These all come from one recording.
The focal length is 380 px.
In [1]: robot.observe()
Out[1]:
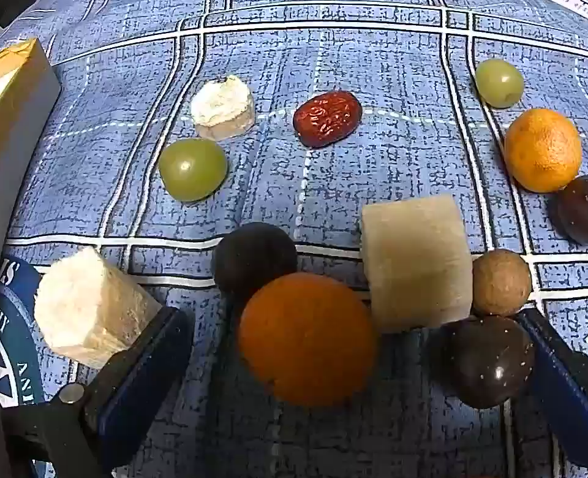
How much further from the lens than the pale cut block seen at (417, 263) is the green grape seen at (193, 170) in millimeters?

Just about 46 mm.

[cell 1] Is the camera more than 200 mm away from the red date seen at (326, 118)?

no

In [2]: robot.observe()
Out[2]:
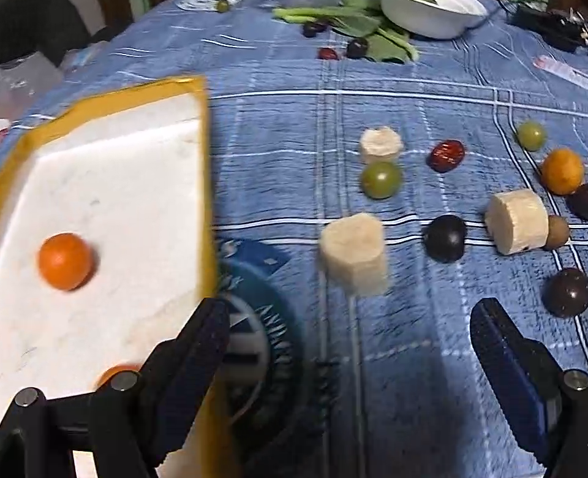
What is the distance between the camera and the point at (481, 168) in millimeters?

I'd estimate 249 mm.

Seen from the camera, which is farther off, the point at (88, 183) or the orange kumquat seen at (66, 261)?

The point at (88, 183).

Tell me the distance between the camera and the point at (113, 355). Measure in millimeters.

The point at (113, 355) sits about 179 mm away.

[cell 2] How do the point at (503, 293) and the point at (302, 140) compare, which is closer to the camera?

The point at (503, 293) is closest.

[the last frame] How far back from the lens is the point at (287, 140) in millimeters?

282 mm from the camera.

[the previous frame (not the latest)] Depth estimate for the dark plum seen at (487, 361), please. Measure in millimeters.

The camera is 81 mm from the dark plum seen at (487, 361).

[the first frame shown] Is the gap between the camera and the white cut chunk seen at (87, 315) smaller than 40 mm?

no

